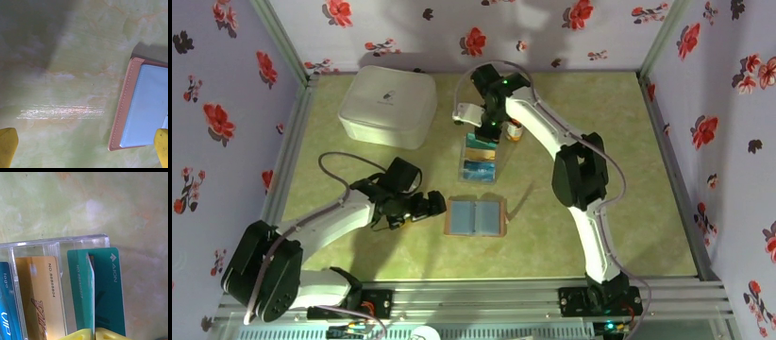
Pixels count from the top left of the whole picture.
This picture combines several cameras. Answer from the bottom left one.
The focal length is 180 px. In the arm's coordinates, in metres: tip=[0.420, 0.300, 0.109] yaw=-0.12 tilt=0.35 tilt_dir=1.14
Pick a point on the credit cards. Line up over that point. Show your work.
Credit cards: pixel (39, 299)
Going straight down, the gripper lands at: (90, 325)
Error right in the image ≈ -0.037 m
Error up in the image ≈ 0.008 m
Image right, in the arm's axes = (cos(yaw), sin(yaw)) = (cos(-0.12), sin(-0.12)) = (0.993, -0.120)
Image up, in the arm's axes = (-sin(yaw), cos(yaw)) = (0.120, 0.993)
Move = error right × image right + error up × image up = -0.037 × (0.993, -0.120) + 0.008 × (0.120, 0.993) = (-0.036, 0.012) m
New position = tip + move = (0.420, 0.300) + (-0.036, 0.012) = (0.384, 0.312) m
Distance to move = √((-0.036)² + 0.012²) = 0.038 m
Lined up before moving (within 0.02 m)? 0.038 ≥ 0.02, so no
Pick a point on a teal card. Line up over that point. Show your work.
Teal card: pixel (106, 290)
Going straight down, the gripper lands at: (90, 325)
Error right in the image ≈ 0.009 m
Error up in the image ≈ 0.022 m
Image right, in the arm's axes = (cos(yaw), sin(yaw)) = (cos(-0.12), sin(-0.12)) = (0.993, -0.120)
Image up, in the arm's axes = (-sin(yaw), cos(yaw)) = (0.120, 0.993)
Move = error right × image right + error up × image up = 0.009 × (0.993, -0.120) + 0.022 × (0.120, 0.993) = (0.012, 0.021) m
New position = tip + move = (0.420, 0.300) + (0.012, 0.021) = (0.432, 0.321) m
Distance to move = √(0.012² + 0.021²) = 0.024 m
Lined up before moving (within 0.02 m)? 0.024 ≥ 0.02, so no
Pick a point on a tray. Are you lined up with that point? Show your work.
Tray: pixel (39, 243)
Going straight down, the gripper lands at: (90, 325)
Error right in the image ≈ -0.032 m
Error up in the image ≈ 0.051 m
Image right, in the arm's axes = (cos(yaw), sin(yaw)) = (cos(-0.12), sin(-0.12)) = (0.993, -0.120)
Image up, in the arm's axes = (-sin(yaw), cos(yaw)) = (0.120, 0.993)
Move = error right × image right + error up × image up = -0.032 × (0.993, -0.120) + 0.051 × (0.120, 0.993) = (-0.026, 0.054) m
New position = tip + move = (0.420, 0.300) + (-0.026, 0.054) = (0.394, 0.354) m
Distance to move = √((-0.026)² + 0.054²) = 0.060 m
Lined up (within 0.02 m)? 0.060 ≥ 0.02, so no
